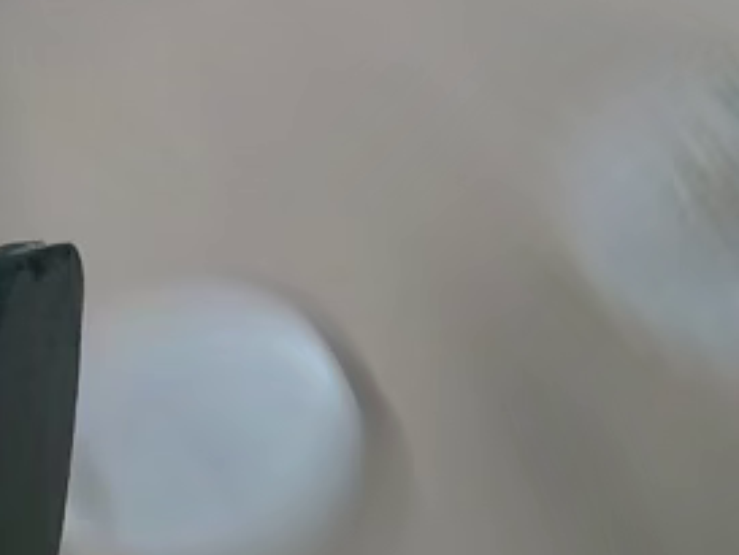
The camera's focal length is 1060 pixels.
**Tell me if the lid @ (215, 442) is nearer to the camera than 140mm. Reply YES or NO.**
NO

**Along the viewing direction, how far away is the point at (364, 453)? [millimetres] Roughly is fine. Use a full sentence.**
From the lens, the point at (364, 453) is about 236mm away.

**For this image, determine the depth of the point at (415, 518). [millimetres] Roughly is fine. Use a full sentence.**
The distance between the camera and the point at (415, 518) comes out to 223mm.

**What's the additional depth of the point at (724, 123) compared with the point at (282, 553)? [millimetres] Roughly is fine. Use a full sentence.**
The point at (724, 123) is more remote from the camera than the point at (282, 553) by 65mm.

**Compute the depth of the point at (234, 334) in camera coordinates. [millimetres] Roughly is fine. Use a full sentence.**
The point at (234, 334) has a depth from the camera of 264mm.

**Which is farther from the spot the photo was taken from, the point at (60, 388) or the point at (293, 477)? Use a full sentence.**
Of the point at (60, 388) and the point at (293, 477), the more distant from the viewpoint is the point at (293, 477).

